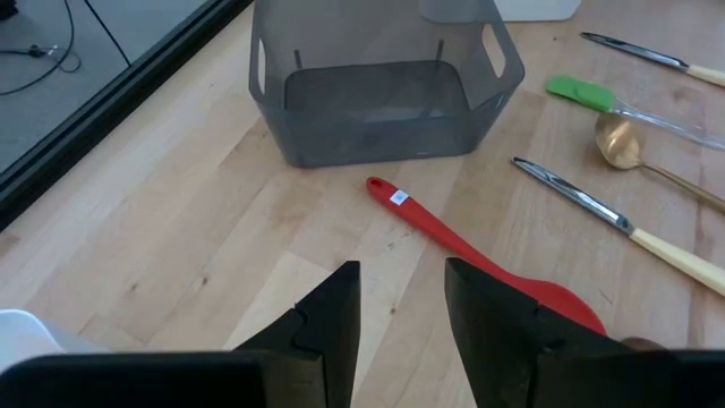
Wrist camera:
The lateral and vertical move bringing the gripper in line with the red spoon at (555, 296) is 4.7in right and 3.4in down.
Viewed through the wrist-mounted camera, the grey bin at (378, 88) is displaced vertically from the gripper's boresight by 1.7in up.
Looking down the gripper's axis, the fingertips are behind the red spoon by 4.6in.
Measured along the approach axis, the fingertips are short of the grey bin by 11.0in.
